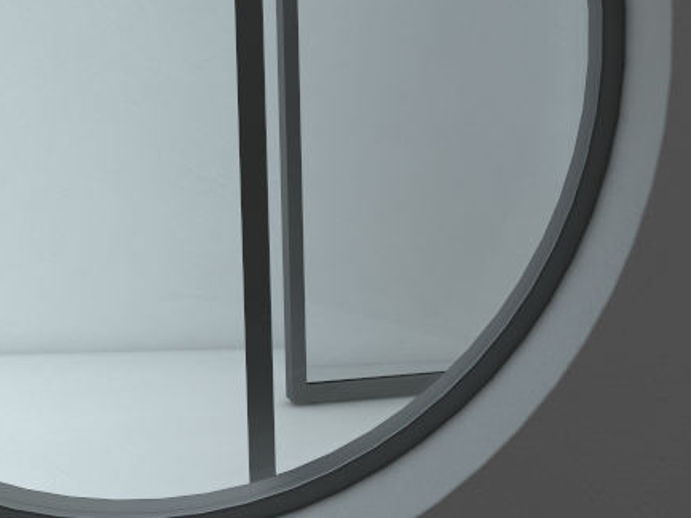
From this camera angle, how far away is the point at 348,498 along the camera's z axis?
2061mm

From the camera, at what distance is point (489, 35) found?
48.3 m

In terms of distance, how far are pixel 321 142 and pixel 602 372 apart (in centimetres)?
4717

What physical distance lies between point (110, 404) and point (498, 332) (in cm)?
1958

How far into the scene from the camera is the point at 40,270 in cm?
2188

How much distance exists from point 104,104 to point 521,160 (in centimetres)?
2834

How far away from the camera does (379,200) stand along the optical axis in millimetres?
48882

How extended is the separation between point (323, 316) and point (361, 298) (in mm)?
1455

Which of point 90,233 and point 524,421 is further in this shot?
point 90,233

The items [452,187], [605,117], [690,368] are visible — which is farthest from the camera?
[452,187]

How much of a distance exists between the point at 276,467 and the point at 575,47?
19.1 meters

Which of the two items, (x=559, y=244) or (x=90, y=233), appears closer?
(x=559, y=244)

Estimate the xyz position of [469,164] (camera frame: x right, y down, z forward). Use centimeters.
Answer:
(427, -323, 4871)

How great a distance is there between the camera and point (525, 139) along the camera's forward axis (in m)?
48.5

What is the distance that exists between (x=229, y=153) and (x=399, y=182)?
27.0 metres

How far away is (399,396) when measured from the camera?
3839 cm

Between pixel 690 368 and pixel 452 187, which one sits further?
pixel 452 187

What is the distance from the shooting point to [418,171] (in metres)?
48.8

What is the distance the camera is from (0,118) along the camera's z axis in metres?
21.7

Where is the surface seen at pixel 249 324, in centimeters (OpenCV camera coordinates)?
(-134, 92, 1979)

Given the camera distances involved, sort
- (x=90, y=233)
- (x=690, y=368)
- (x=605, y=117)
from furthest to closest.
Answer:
1. (x=90, y=233)
2. (x=605, y=117)
3. (x=690, y=368)

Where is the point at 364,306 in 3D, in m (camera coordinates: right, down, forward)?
(0.66, 1.66, 48.84)

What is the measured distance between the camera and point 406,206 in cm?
4886
